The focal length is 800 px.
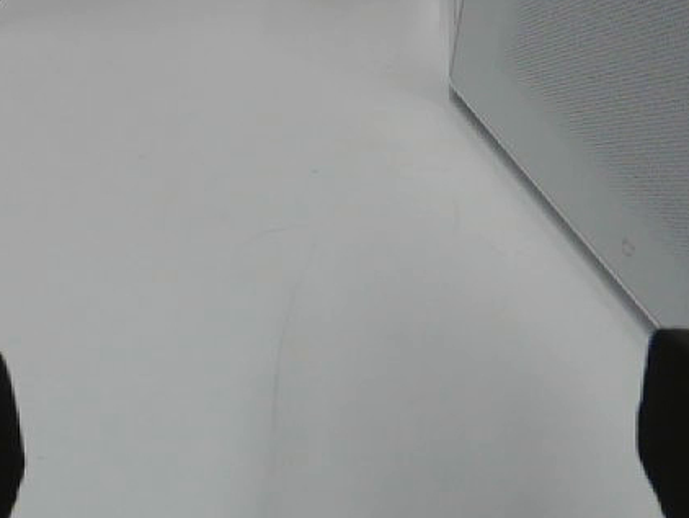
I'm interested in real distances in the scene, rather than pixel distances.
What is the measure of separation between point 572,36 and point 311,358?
210mm

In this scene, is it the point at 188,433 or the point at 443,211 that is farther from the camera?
the point at 443,211

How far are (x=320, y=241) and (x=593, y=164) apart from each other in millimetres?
155

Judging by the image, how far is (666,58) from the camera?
0.351 meters

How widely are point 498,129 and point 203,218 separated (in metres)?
0.192

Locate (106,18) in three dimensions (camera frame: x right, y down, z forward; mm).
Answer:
(-177, -179, 594)

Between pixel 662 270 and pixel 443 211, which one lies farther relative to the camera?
pixel 443 211

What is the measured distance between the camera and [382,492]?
374 mm

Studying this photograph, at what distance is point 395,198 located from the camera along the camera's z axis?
0.485 meters

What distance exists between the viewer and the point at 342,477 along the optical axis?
0.378 metres

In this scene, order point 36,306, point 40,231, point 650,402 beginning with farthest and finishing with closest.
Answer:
point 40,231
point 36,306
point 650,402

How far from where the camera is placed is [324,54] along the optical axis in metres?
0.570

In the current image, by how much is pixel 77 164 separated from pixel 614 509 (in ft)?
1.176

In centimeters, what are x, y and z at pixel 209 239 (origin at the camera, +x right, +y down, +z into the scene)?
(-7.8, -1.1, 46.4)

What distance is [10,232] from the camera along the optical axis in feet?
1.526

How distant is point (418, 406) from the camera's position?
401 millimetres

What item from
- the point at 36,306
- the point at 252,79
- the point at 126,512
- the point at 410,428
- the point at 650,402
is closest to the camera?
the point at 650,402

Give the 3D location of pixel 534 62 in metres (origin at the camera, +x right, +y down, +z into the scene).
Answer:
(0.105, -0.109, 0.445)

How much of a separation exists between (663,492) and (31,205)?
0.433 meters

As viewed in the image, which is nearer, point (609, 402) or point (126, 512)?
point (126, 512)

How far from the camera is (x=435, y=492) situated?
1.227ft

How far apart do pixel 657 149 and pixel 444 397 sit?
0.509ft

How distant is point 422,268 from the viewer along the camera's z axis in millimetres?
453
